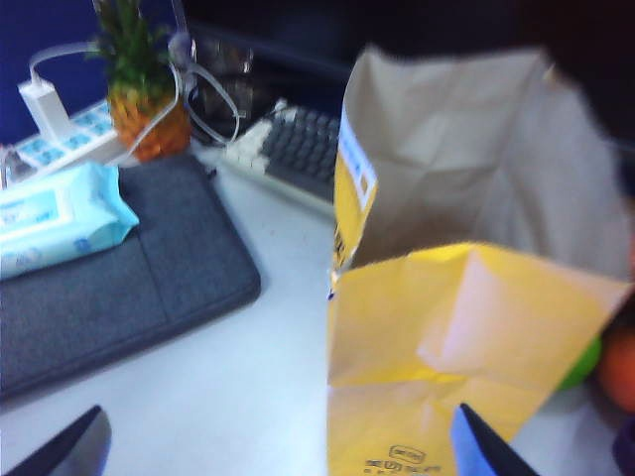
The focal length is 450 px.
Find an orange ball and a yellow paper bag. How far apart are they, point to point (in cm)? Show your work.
Orange ball: at (616, 369), depth: about 36.1 cm
Yellow paper bag: at (481, 326), depth: about 16.7 cm
Difference in the image plane: about 19.1 cm
Depth difference = 36.1 - 16.7 = 19.4 cm
Straight-line distance = sqrt(difference in the image plane^2 + depth difference^2) = sqrt(19.1^2 + 19.4^2) = 27.2 cm
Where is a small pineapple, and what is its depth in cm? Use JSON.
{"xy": [137, 71], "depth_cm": 56.4}
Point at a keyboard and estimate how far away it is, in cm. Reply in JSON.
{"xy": [290, 148], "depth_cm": 60.1}
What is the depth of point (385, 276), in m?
0.152
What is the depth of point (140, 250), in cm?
50.5
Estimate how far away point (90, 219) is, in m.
0.487
